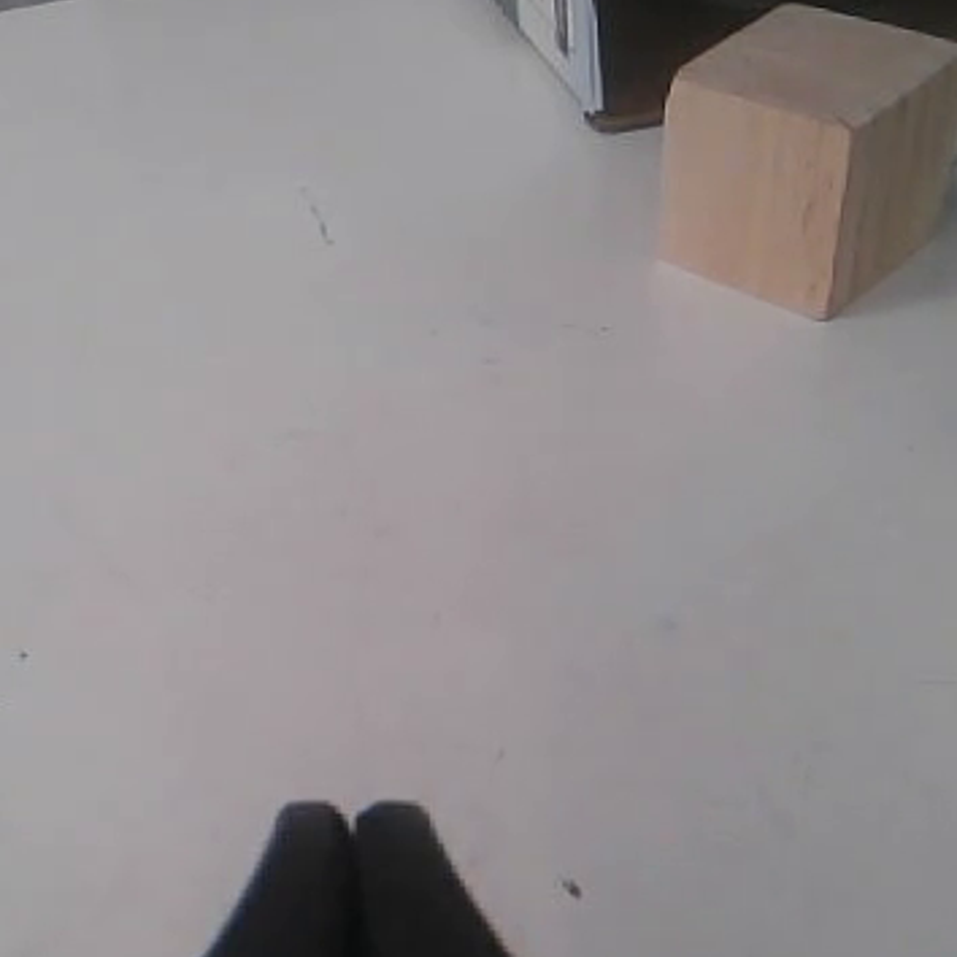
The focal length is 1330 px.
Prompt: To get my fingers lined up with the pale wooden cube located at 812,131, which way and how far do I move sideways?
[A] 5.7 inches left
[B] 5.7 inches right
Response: B

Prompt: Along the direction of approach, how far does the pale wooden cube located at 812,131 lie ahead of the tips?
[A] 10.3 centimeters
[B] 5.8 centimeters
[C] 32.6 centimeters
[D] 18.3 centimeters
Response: C

